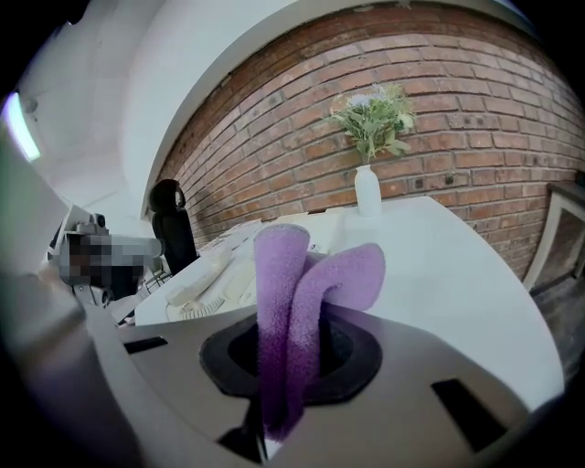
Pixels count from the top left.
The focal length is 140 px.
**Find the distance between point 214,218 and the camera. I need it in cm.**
82.6 cm

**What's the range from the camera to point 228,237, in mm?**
484 mm

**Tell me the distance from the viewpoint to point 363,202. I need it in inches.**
13.1 in

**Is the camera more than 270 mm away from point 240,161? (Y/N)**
Y

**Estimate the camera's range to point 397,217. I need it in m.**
0.283 m

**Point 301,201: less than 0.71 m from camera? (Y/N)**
Y

